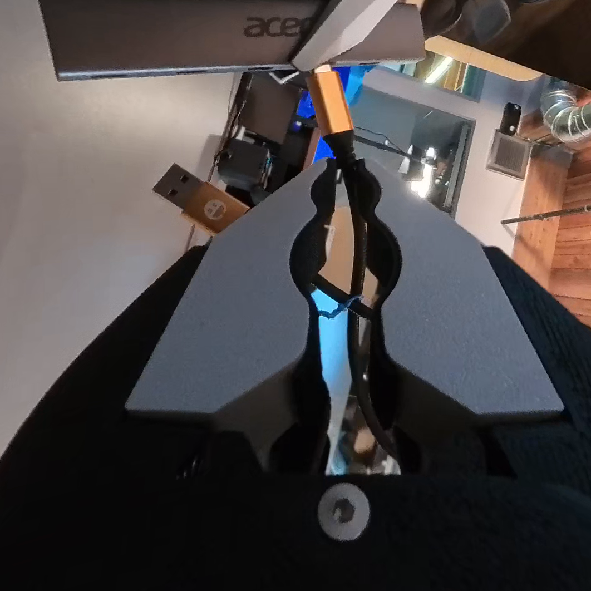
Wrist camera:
the spot at pixel (349, 228) distance from viewpoint = 1742 mm
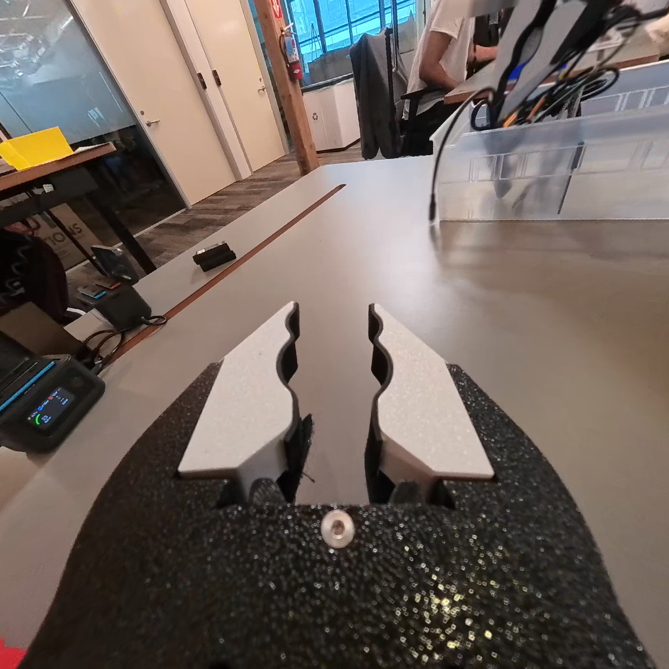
the spot at pixel (662, 338) distance from viewpoint = 197 mm
